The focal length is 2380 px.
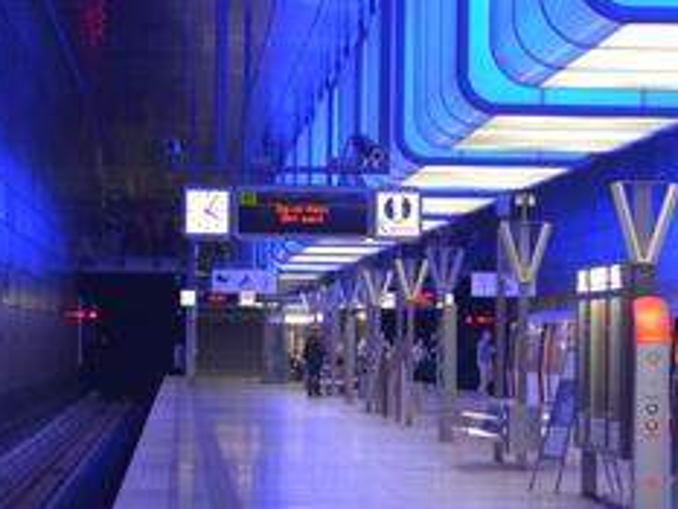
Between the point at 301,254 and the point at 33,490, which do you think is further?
the point at 301,254

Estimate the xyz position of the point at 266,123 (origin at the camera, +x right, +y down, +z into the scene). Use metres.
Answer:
(-2.11, -3.82, 69.58)

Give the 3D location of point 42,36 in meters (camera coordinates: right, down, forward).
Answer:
(-6.04, -4.45, 48.91)

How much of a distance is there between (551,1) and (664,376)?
4.22 meters

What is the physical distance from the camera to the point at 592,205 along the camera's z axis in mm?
55055

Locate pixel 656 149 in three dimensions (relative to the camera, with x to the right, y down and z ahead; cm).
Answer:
(672, -222, 5006)

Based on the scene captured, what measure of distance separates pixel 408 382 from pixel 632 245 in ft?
77.7

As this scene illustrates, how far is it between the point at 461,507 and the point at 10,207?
25.5 meters

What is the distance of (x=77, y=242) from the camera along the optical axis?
7465 centimetres

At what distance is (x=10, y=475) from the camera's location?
1532 inches

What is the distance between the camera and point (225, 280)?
6550 cm

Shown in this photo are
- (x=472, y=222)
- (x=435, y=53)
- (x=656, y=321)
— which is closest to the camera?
(x=656, y=321)

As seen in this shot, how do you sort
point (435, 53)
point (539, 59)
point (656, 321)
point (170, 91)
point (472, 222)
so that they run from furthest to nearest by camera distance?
1. point (472, 222)
2. point (170, 91)
3. point (435, 53)
4. point (539, 59)
5. point (656, 321)

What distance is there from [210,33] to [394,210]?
12.5m

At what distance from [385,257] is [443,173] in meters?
39.6

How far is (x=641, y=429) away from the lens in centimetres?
2025

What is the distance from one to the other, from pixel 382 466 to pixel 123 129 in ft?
139

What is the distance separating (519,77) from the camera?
2529 cm

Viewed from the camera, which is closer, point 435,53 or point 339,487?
point 339,487

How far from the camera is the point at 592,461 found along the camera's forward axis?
23156 millimetres

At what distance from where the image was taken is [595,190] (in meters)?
55.0

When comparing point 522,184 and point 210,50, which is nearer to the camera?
point 522,184

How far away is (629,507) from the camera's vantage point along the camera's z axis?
20989mm
